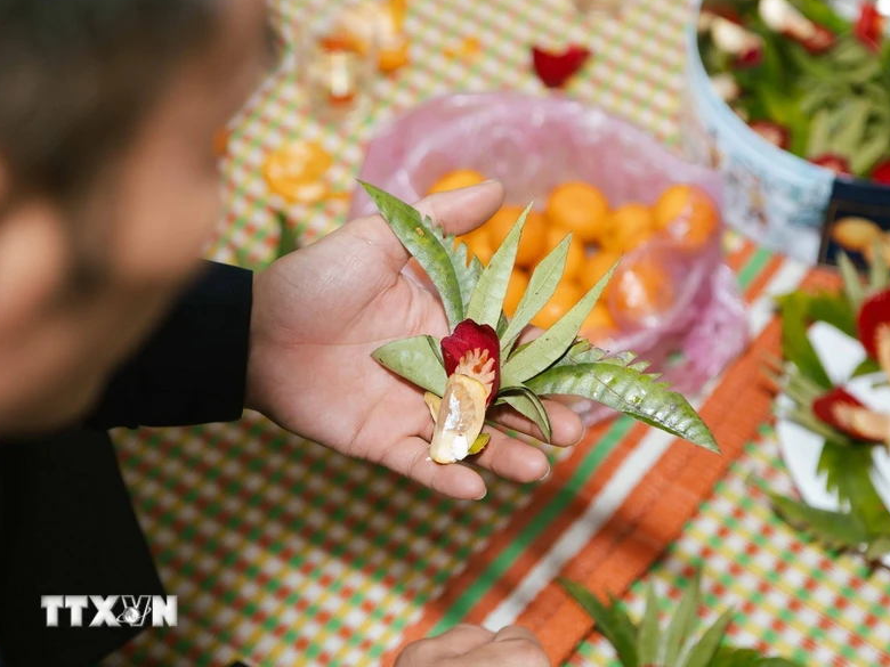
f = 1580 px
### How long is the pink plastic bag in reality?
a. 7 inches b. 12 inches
b

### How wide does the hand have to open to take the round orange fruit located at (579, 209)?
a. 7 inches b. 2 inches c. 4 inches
b

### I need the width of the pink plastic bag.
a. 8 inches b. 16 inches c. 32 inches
a

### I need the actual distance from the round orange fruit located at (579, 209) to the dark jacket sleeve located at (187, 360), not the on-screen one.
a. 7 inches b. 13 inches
b

